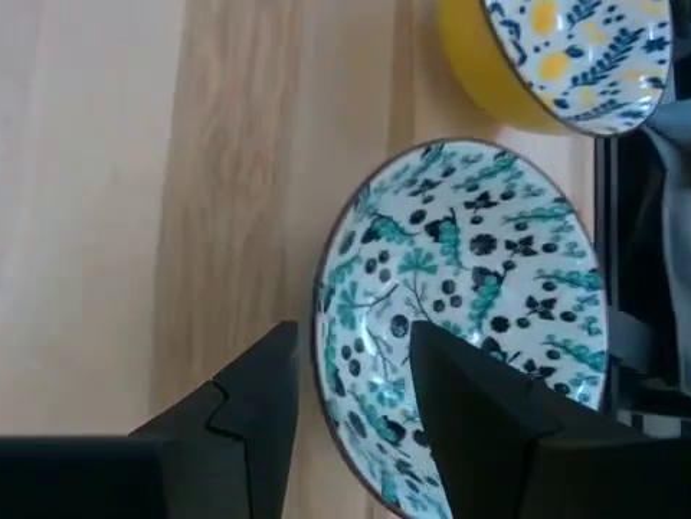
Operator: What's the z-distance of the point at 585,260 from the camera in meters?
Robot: 0.18 m
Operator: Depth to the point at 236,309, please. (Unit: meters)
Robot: 0.17 m
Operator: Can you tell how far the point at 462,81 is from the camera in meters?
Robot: 0.20 m
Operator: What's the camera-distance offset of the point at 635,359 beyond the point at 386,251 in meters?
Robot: 0.09 m
